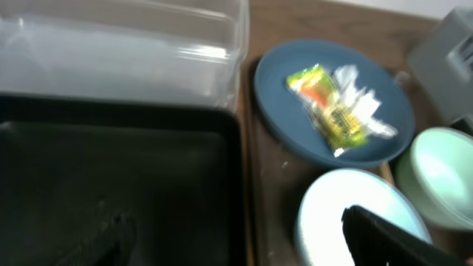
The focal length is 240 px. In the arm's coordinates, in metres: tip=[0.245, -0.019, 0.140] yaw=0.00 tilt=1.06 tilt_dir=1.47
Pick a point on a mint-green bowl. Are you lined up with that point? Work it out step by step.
Mint-green bowl: pixel (434, 173)
Where the gripper would land if it went straight down: (207, 261)
Error right in the image ≈ 0.285 m
Error up in the image ≈ 0.106 m
Image right, in the arm's axes = (cos(yaw), sin(yaw)) = (cos(0.00), sin(0.00)) = (1.000, 0.000)
Image up, in the arm's axes = (-sin(yaw), cos(yaw)) = (0.000, 1.000)
Move = error right * image right + error up * image up = 0.285 * (1.000, 0.000) + 0.106 * (0.000, 1.000) = (0.285, 0.106) m
Goal = tip + move = (0.245, -0.019) + (0.285, 0.106) = (0.530, 0.087) m
Length of the move = sqrt(0.285^2 + 0.106^2) = 0.304 m
Lined up (within 0.02 m)? 0.304 >= 0.02, so no
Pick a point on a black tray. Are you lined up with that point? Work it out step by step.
Black tray: pixel (100, 159)
Where the gripper would land if it went straight down: (207, 261)
Error right in the image ≈ -0.119 m
Error up in the image ≈ 0.092 m
Image right, in the arm's axes = (cos(yaw), sin(yaw)) = (cos(0.00), sin(0.00)) = (1.000, 0.000)
Image up, in the arm's axes = (-sin(yaw), cos(yaw)) = (0.000, 1.000)
Move = error right * image right + error up * image up = -0.119 * (1.000, 0.000) + 0.092 * (0.000, 1.000) = (-0.119, 0.092) m
Goal = tip + move = (0.245, -0.019) + (-0.119, 0.092) = (0.126, 0.073) m
Length of the move = sqrt((-0.119)^2 + 0.092^2) = 0.150 m
Lined up (within 0.02 m)? 0.150 >= 0.02, so no
